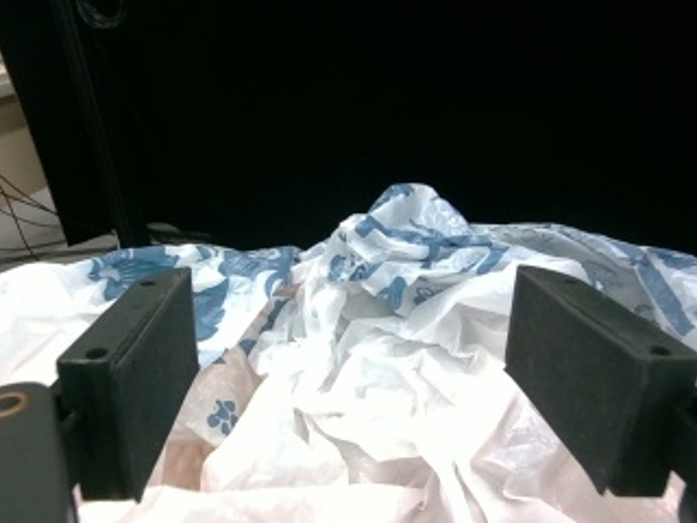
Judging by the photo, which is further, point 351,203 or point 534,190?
point 351,203

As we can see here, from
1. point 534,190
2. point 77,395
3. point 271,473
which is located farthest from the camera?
point 534,190

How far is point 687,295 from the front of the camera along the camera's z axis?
0.222 m

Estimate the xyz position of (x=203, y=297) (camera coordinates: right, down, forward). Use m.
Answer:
(-0.080, 0.020, 0.255)

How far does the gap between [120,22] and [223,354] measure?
1359mm

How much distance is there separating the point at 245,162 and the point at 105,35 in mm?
528

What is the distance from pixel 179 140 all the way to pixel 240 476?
1370 millimetres

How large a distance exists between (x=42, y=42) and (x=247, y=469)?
4.911ft

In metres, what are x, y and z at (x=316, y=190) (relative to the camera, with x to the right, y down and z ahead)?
(-0.090, -0.197, 1.313)

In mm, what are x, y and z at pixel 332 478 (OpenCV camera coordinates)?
(-8, 107, 232)

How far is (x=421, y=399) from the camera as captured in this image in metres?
0.251

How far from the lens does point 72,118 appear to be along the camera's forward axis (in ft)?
4.605

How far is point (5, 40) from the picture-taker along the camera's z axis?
119.9cm

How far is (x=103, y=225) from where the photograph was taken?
1.653 m

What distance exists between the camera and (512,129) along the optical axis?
103.6 cm

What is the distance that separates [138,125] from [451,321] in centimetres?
146.2

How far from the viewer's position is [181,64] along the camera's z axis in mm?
1263

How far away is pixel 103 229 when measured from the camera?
65.35 inches

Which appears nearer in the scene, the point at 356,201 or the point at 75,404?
the point at 75,404

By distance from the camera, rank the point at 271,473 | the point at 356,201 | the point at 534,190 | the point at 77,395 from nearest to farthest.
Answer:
the point at 77,395 < the point at 271,473 < the point at 534,190 < the point at 356,201

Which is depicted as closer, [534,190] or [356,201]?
[534,190]

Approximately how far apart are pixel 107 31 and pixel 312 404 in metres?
1.419

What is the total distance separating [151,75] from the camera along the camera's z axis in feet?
4.315
